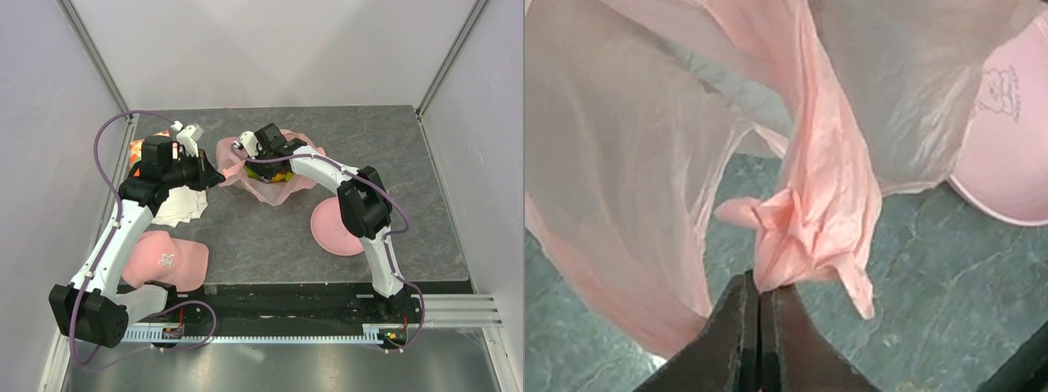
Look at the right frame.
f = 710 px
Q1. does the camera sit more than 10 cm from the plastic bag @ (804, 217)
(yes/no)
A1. yes

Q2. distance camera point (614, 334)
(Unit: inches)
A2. 14.4

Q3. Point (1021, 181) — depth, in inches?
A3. 20.5

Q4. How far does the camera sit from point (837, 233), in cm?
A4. 13.5

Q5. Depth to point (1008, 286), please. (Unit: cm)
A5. 51.4

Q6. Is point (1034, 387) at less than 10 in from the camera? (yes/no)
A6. no

